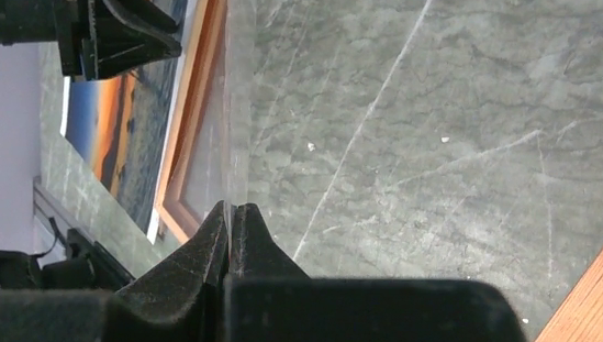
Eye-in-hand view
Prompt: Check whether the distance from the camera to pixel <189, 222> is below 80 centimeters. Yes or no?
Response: yes

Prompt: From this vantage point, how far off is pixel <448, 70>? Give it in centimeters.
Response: about 25.6 centimeters

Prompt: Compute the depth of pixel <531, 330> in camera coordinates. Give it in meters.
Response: about 0.243 meters

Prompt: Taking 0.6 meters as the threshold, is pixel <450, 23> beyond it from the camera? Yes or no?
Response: no

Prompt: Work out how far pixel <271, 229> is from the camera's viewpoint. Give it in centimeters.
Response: about 37.0 centimeters

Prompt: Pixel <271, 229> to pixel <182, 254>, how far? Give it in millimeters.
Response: about 275 millimeters

